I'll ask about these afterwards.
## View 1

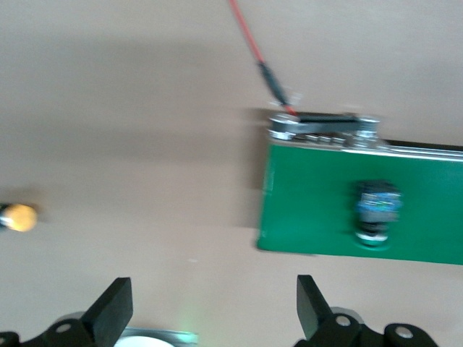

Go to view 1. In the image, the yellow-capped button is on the left.
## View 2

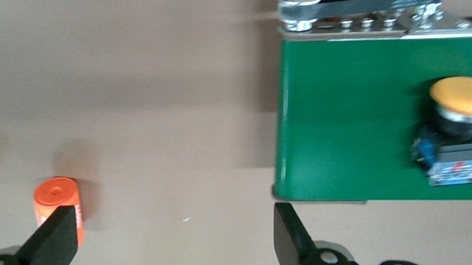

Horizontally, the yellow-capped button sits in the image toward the right.
